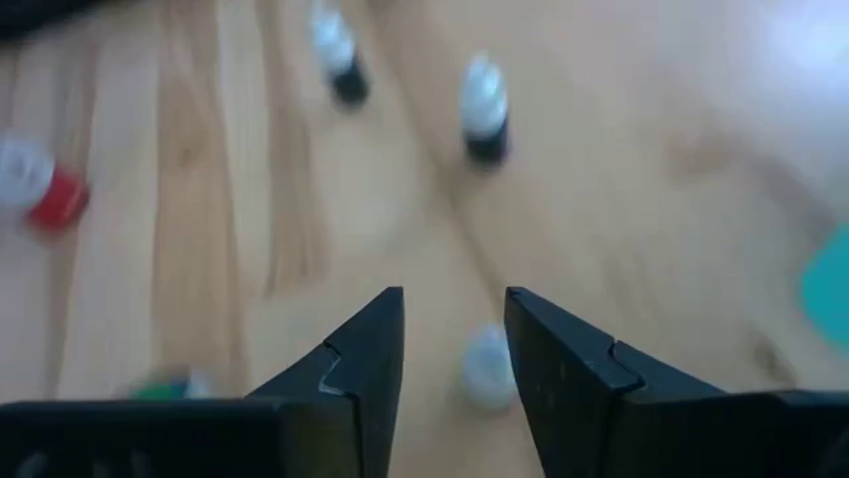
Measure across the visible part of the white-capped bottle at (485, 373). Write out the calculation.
Actual size ≈ 2.7 cm
Endpoints: (477, 331), (493, 410)
Apparent size = √((493 - 477)² + (410 - 331)²) = 81 px
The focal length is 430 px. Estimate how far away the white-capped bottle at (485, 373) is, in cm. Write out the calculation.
Depth = focal length × actual size / apparent size = 430 × 2.7 / 81 = 14.3 cm
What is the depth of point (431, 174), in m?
0.192
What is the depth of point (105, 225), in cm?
22.1
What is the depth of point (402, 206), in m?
0.188
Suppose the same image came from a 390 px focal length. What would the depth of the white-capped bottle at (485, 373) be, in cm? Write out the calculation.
Depth = focal length × actual size / apparent size = 390 × 2.7 / 81 = 13.0 cm
